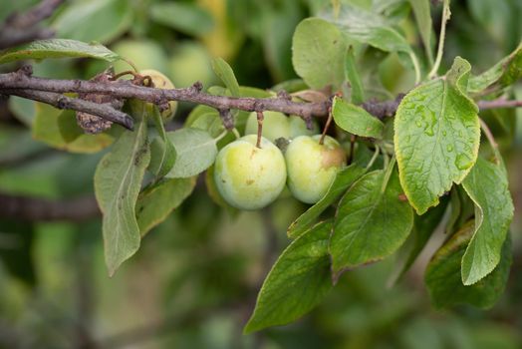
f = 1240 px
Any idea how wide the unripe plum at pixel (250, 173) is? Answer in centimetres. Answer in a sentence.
The real width of the unripe plum at pixel (250, 173) is roughly 3.0 centimeters.
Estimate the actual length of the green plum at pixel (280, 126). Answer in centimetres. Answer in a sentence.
The longest visible dimension of the green plum at pixel (280, 126) is 3.1 centimeters.
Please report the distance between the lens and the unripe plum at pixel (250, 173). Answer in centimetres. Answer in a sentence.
The distance from the camera to the unripe plum at pixel (250, 173) is 49.8 centimeters.
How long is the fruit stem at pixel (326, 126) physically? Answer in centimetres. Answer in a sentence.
The maximum extent of the fruit stem at pixel (326, 126) is roughly 1.6 centimeters.
